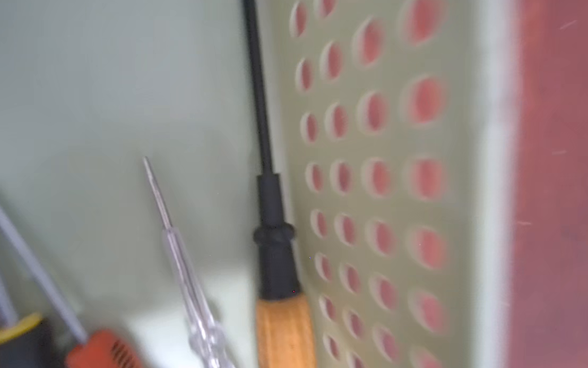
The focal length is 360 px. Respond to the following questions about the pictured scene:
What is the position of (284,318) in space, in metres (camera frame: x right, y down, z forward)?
(-0.004, 0.048, 0.129)

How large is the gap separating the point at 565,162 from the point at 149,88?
21.3 centimetres

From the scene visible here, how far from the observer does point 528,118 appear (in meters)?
0.190

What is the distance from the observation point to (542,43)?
0.628 feet

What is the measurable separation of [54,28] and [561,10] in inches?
8.77

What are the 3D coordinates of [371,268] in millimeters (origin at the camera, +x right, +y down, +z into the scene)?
(22, 23, 100)

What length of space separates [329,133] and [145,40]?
0.219ft

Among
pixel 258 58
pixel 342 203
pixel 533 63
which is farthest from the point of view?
pixel 533 63

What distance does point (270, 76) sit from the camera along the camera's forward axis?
13.7cm

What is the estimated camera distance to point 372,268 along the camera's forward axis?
9.9cm

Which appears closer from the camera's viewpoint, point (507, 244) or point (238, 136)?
point (238, 136)

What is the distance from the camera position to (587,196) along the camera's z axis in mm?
213

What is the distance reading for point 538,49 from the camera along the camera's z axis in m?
0.190

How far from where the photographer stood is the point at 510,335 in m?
0.196

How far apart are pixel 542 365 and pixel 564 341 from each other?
2.1cm

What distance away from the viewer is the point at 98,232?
4.64 inches

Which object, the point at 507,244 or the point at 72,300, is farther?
the point at 507,244
